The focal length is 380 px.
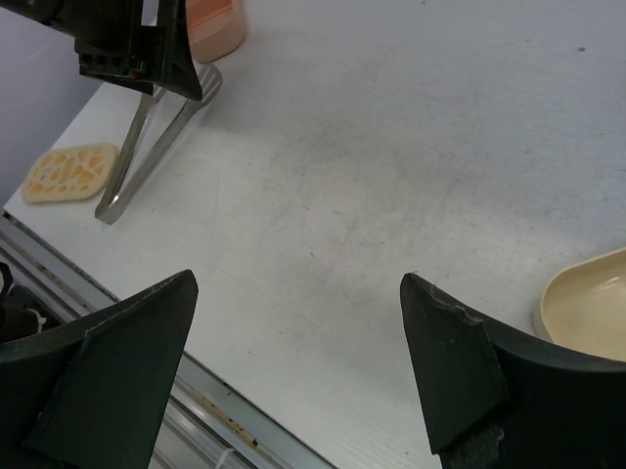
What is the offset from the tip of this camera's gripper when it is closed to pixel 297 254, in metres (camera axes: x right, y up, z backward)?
(-0.010, 0.001, -0.265)

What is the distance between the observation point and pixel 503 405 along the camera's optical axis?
0.072m

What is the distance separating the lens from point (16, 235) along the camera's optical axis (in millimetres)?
605

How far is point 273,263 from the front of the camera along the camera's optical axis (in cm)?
42.0

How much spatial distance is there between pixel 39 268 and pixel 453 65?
0.626m

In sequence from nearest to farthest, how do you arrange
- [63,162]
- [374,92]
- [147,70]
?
[147,70] < [374,92] < [63,162]

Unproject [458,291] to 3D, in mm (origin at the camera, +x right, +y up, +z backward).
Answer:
(130, -46, -344)

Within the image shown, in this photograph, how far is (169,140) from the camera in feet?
1.834

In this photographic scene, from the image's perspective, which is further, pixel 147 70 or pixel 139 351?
pixel 147 70

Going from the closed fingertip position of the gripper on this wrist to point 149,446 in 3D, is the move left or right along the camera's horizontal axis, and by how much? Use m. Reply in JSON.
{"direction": "left", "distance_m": 0.041}

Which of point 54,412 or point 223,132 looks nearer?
point 54,412

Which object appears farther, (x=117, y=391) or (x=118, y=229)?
(x=118, y=229)

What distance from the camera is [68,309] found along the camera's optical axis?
49.8cm

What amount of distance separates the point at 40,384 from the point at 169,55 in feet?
1.188

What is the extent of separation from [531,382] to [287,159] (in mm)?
435

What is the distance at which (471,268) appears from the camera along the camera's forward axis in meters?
0.348

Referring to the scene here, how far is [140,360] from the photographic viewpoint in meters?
0.103

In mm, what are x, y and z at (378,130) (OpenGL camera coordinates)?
(75, 128, -446)

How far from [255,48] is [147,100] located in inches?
7.45

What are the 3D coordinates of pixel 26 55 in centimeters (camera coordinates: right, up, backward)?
(-47.6, 30.8, -63.0)

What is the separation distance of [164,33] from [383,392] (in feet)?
1.251

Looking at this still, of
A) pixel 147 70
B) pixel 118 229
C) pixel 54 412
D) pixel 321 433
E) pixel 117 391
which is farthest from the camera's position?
pixel 118 229

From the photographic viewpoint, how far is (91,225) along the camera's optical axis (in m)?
0.547

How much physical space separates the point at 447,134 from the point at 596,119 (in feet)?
0.447

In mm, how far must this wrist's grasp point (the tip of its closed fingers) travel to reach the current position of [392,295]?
230

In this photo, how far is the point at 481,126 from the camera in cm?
40.4

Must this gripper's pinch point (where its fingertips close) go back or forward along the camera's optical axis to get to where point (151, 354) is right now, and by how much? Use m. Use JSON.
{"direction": "back", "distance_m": 0.039}
